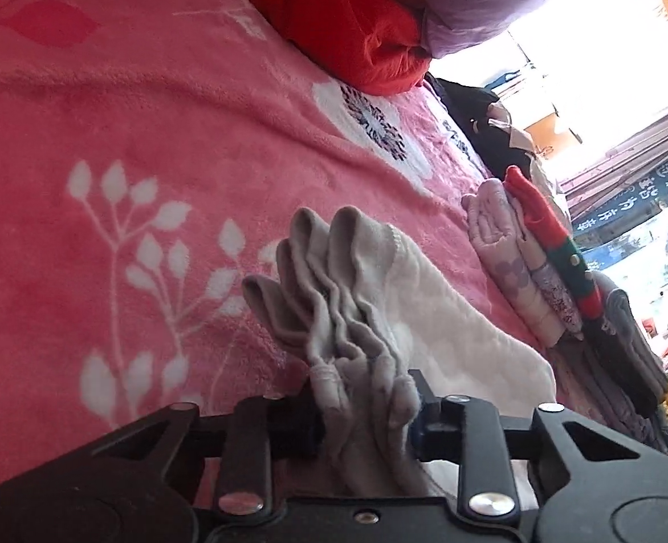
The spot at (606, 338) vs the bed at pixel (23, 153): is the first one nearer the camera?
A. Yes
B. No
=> B
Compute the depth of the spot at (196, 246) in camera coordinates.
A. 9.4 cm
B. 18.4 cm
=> B
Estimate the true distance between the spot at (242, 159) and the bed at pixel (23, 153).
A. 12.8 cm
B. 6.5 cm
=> A
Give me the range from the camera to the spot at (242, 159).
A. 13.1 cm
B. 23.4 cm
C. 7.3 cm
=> B
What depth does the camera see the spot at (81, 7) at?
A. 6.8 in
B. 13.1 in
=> A
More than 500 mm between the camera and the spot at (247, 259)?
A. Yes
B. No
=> B
